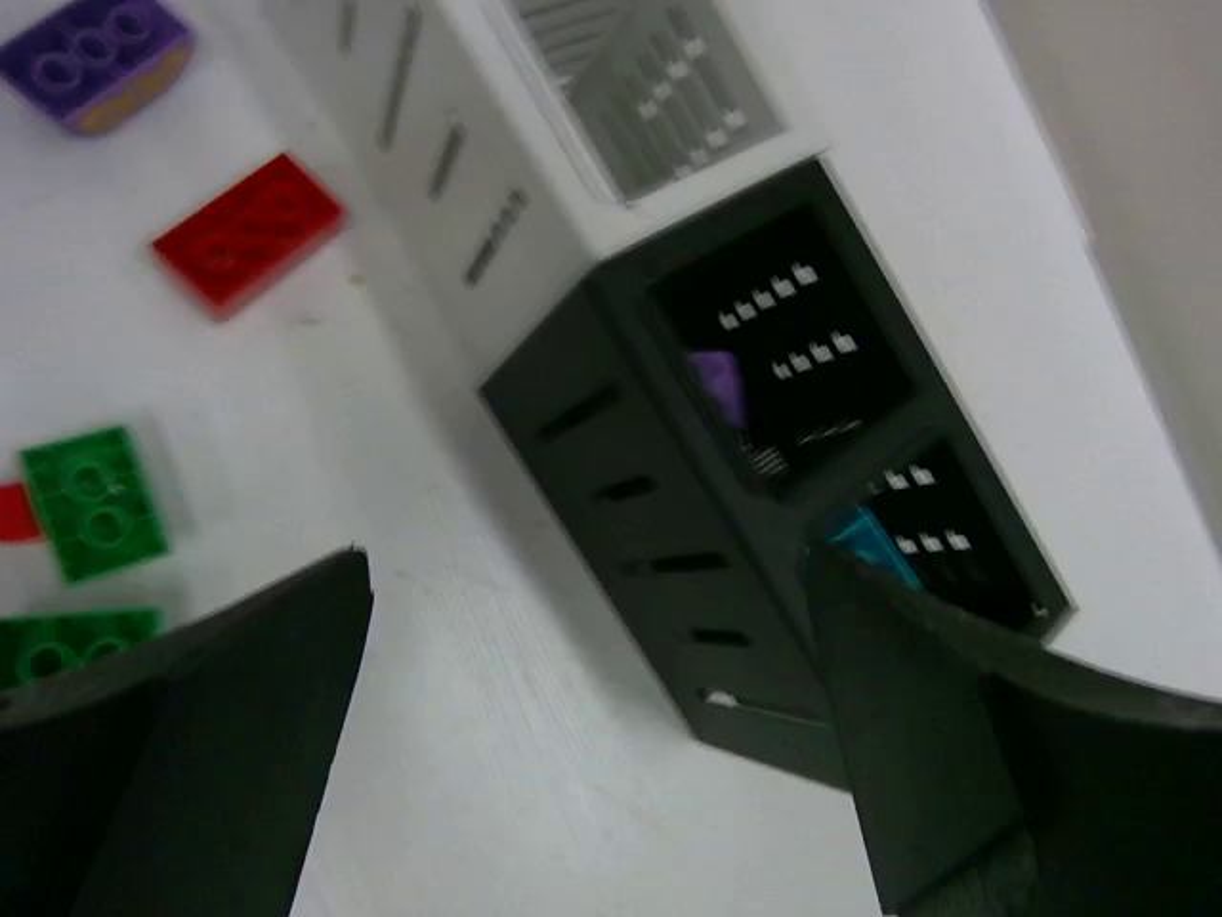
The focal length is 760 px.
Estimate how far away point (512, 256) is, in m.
0.25
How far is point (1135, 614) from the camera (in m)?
0.48
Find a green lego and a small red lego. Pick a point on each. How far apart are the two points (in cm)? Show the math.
Green lego: at (96, 511), depth ≈ 24.5 cm
Small red lego: at (231, 249), depth ≈ 27.6 cm
Gap across the image ≈ 9.9 cm
Depth gap = 27.6 − 24.5 = 3.1 cm
Distance = √(gap across the image² + depth gap²) = √(9.9² + 3.1²) = 10.4 cm
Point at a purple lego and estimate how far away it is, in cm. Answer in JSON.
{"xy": [100, 58], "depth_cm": 27.2}
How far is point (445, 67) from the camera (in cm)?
22.3
